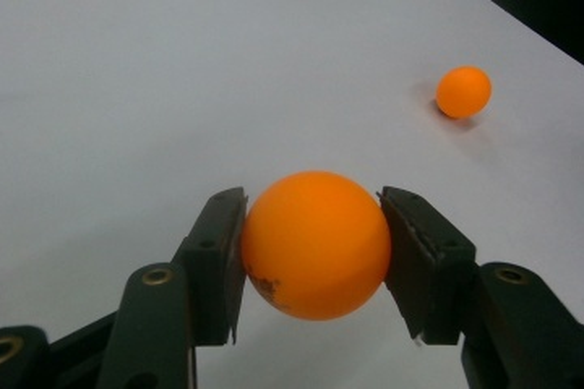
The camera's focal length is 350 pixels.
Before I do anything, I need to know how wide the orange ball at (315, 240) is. Somewhere near 3.6 cm.
